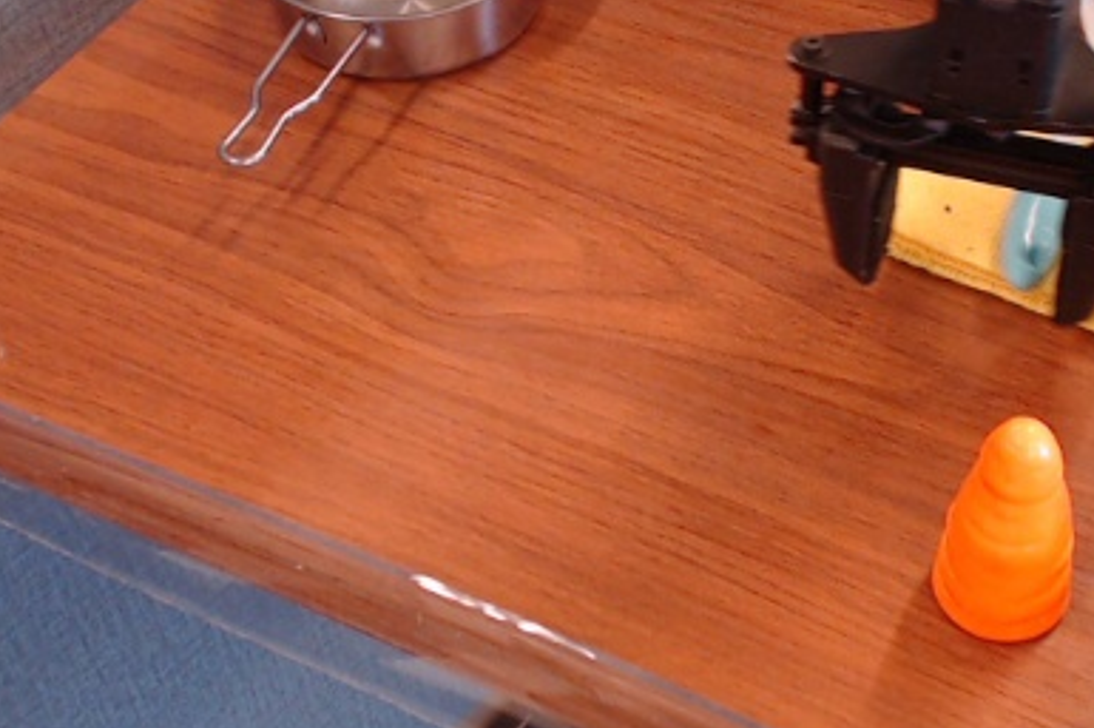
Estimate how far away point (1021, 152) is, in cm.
42.8
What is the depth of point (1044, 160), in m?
0.425
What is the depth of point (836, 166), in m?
0.434
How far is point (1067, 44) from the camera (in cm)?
42.1
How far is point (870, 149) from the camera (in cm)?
43.0
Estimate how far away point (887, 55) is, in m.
0.427
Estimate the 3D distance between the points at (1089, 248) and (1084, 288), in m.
0.015
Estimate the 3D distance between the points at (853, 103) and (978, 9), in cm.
5.0
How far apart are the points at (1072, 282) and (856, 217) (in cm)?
5.7
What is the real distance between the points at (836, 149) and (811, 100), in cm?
1.6
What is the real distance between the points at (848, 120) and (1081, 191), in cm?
6.0
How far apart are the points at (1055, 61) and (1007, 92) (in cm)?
1.3
